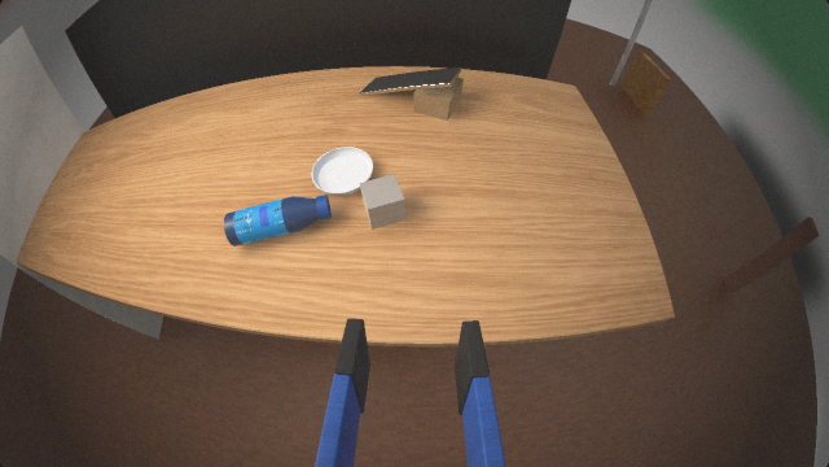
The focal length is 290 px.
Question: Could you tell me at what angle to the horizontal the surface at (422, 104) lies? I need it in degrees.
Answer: 90 degrees

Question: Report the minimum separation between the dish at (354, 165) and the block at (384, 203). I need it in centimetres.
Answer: 1.8 cm

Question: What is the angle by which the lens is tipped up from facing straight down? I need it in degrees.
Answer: 30 degrees

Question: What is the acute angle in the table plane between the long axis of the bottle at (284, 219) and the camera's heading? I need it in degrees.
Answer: 73 degrees

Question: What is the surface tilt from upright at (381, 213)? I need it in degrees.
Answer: 1 degree

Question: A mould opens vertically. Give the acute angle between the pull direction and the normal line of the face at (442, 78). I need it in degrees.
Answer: 20 degrees

